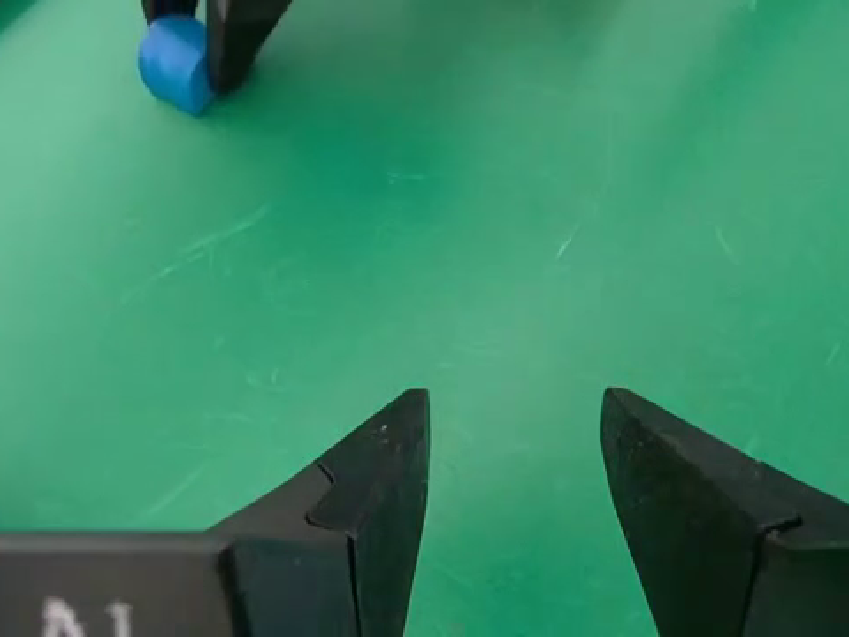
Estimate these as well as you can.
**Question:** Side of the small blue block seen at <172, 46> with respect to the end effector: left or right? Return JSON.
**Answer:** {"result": "left"}

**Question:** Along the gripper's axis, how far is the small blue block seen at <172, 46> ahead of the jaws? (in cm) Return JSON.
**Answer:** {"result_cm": 15.8}

